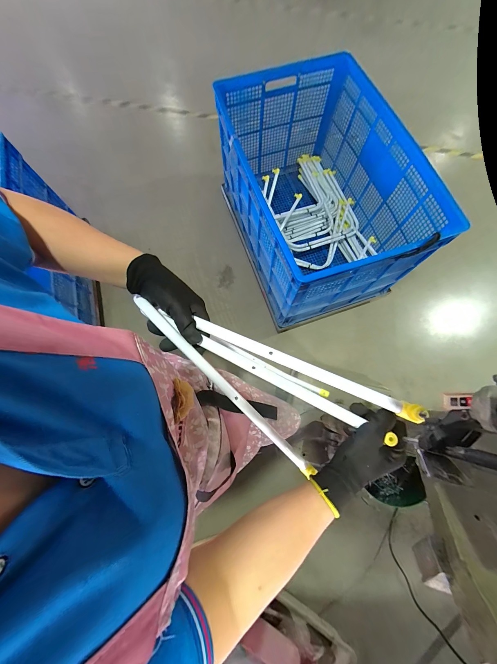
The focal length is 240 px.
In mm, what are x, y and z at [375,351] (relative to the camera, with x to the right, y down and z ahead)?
(848, 127, 1609)

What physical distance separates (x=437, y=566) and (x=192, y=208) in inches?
80.72

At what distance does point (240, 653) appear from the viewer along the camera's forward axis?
1004 mm

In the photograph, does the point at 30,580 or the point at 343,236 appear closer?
the point at 30,580

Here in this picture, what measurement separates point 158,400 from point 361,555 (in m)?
1.588

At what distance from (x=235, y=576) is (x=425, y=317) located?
1779 millimetres

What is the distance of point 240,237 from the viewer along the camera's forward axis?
155.0 cm

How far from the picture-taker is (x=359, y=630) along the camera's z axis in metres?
1.157

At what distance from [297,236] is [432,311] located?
996mm

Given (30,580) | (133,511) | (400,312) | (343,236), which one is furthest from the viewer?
(400,312)

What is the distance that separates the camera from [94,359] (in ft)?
0.622

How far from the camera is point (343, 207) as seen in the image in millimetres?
1439

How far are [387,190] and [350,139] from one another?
0.394 m

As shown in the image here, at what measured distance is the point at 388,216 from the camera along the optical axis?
121.5cm

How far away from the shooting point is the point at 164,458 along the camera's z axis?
19.3cm

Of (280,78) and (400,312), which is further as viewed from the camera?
(400,312)

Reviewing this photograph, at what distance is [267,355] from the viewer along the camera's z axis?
33.6 cm

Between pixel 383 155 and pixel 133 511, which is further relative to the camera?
pixel 383 155

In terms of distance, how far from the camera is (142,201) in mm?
1890

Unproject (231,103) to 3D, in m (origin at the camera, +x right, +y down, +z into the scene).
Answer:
(-0.080, -1.074, 1.133)

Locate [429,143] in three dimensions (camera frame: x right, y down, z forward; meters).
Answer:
(1.329, -1.383, 1.765)

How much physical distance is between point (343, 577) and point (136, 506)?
5.261ft

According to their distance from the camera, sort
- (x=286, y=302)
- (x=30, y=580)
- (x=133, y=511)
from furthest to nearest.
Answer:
1. (x=286, y=302)
2. (x=133, y=511)
3. (x=30, y=580)
